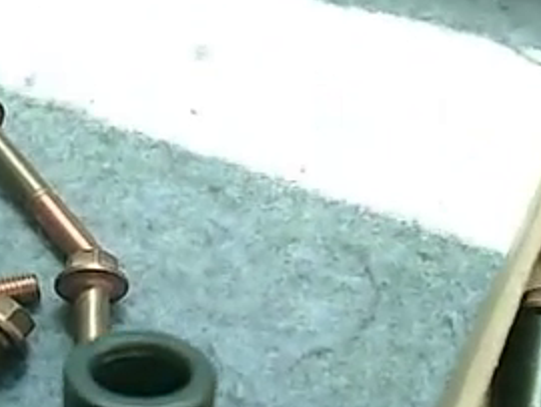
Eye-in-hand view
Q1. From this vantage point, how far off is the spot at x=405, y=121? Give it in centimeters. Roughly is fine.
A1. The spot at x=405, y=121 sits about 32 centimeters away.

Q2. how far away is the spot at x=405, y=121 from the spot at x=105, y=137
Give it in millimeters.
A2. My estimate is 104 millimeters.

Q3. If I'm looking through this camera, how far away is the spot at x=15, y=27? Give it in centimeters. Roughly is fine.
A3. The spot at x=15, y=27 sits about 33 centimeters away.

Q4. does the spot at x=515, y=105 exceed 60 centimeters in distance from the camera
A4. Nope

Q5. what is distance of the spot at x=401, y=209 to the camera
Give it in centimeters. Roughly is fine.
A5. Close to 29 centimeters.

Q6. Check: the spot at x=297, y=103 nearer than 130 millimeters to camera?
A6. Nope

